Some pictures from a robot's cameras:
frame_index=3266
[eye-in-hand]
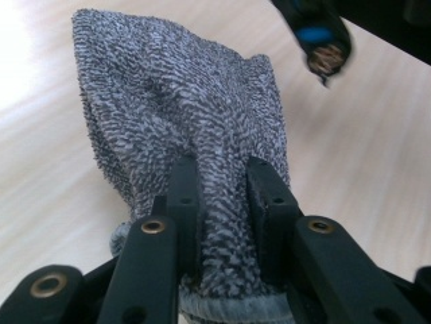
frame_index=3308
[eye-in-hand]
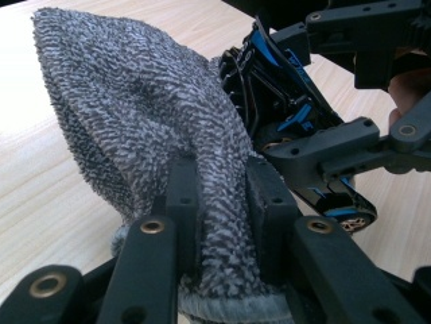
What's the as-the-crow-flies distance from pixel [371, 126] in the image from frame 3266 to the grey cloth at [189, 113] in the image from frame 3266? 10.0 inches
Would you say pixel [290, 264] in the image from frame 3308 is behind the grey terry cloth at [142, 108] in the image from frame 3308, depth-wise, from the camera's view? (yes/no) no
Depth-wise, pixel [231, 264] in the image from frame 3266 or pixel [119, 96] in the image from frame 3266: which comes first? pixel [231, 264] in the image from frame 3266
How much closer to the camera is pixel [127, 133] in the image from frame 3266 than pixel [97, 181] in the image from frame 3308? 1.0 inches
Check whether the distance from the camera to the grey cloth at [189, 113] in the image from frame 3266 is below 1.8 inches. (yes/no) no
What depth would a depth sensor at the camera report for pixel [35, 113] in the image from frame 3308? 9.7 inches
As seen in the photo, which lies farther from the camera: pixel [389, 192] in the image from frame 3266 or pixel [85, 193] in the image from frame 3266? pixel [389, 192] in the image from frame 3266
